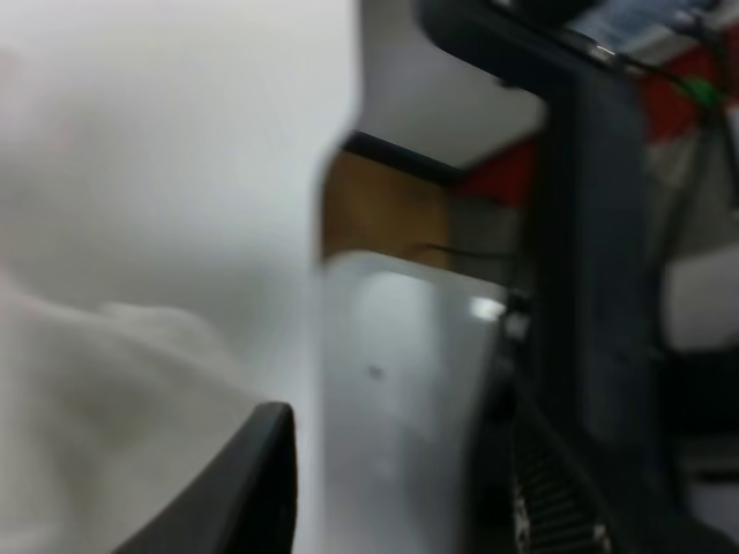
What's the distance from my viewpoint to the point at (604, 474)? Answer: ~9.4cm
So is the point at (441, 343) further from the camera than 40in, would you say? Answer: No
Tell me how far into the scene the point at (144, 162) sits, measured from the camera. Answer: ~25.1cm
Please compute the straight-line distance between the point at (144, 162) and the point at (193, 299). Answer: ~5.2cm
